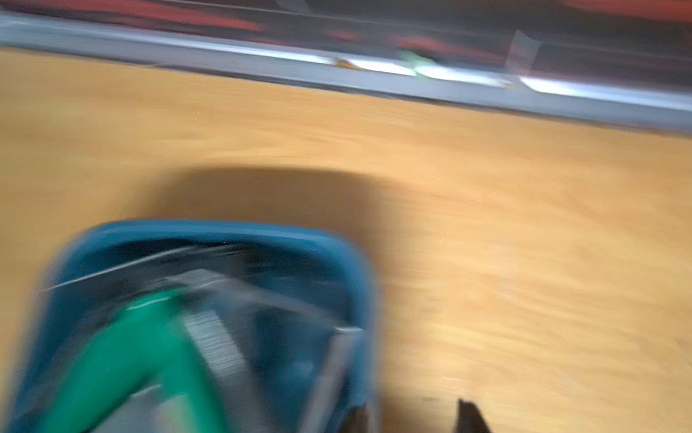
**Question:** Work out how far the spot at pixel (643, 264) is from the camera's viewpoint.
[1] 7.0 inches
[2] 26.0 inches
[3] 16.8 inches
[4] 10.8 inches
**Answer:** 4

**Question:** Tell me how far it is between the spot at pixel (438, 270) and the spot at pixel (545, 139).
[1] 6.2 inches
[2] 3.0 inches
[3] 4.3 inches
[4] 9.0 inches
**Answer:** 1

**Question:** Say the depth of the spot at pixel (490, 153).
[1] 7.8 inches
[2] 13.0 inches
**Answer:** 2

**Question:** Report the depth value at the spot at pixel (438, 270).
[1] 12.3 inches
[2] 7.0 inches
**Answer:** 1

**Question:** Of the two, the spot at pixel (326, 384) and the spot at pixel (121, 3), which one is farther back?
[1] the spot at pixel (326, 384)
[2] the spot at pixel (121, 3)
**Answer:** 2

